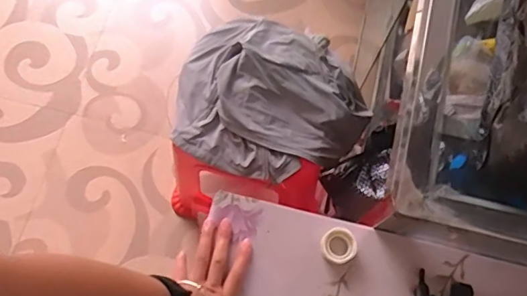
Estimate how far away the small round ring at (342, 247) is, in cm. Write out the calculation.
Endpoints: (338, 226), (338, 264)
Physical span ~ 4.7 cm
Span in pixels = 264 - 226 = 38 px
Focal length ~ 500 px
Depth = focal length * physical span / span in pixels = 500 * 4.7 / 38 = 61.8 cm
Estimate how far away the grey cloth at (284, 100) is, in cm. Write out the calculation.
Endpoints: (176, 114), (372, 114)
Physical span ~ 37.8 cm
Span in pixels = 372 - 176 = 196 px
Depth = focal length * physical span / span in pixels = 500 * 37.8 / 196 = 96.4 cm
